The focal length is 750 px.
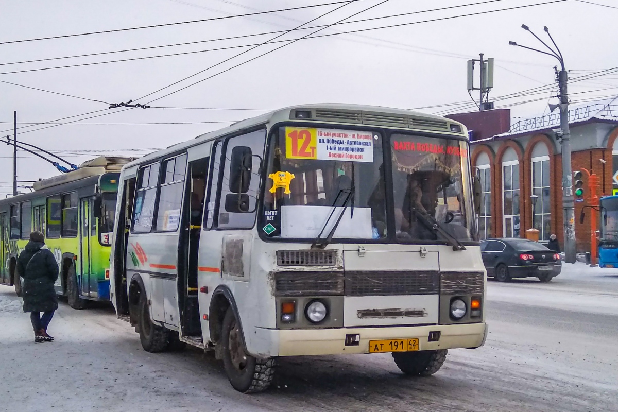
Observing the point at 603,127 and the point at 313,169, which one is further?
the point at 603,127

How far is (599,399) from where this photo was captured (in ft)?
22.9

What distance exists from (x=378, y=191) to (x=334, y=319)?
1283 mm

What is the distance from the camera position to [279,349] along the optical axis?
6.50 m

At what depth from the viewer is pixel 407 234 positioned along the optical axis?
7.10 metres

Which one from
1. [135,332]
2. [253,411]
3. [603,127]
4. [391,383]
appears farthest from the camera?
[603,127]

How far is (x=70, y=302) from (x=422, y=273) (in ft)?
39.4

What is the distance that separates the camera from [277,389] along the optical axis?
24.7 ft

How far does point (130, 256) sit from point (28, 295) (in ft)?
6.28

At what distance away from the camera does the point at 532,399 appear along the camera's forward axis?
7012mm

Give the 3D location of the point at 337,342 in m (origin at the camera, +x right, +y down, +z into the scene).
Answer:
(0.25, 1.22, 6.65)

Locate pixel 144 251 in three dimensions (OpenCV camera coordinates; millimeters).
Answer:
(-2228, 619, 10156)

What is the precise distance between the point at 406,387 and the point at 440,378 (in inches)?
23.7

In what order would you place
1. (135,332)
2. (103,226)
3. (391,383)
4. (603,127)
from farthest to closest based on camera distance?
(603,127) > (103,226) > (135,332) > (391,383)

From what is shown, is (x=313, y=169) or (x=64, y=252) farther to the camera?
(x=64, y=252)

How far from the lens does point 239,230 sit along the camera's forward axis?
7.15 meters

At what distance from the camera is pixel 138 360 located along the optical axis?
9555 millimetres

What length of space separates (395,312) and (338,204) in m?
1.13

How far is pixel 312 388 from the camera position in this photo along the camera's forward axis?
763 centimetres

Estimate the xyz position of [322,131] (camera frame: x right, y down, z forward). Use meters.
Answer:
(0.12, -0.70, 7.02)

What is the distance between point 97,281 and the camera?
50.1 feet

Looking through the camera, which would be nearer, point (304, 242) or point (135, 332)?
point (304, 242)

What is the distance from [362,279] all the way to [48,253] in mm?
6686
